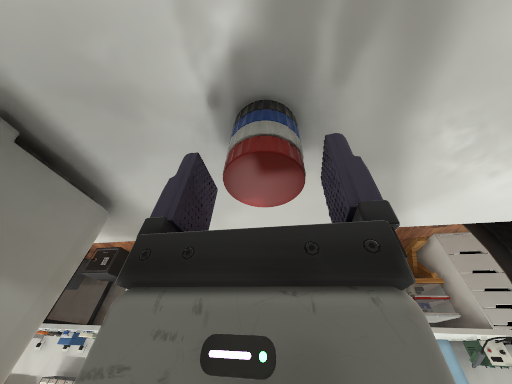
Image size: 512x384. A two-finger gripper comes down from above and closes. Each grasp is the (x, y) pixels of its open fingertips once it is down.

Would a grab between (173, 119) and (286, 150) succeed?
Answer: No

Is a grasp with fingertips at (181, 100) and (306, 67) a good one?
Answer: No

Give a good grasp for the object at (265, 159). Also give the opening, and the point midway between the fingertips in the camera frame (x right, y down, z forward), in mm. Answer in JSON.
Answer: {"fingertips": [[214, 152], [315, 154]], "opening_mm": 76, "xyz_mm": [6, -29, 142]}

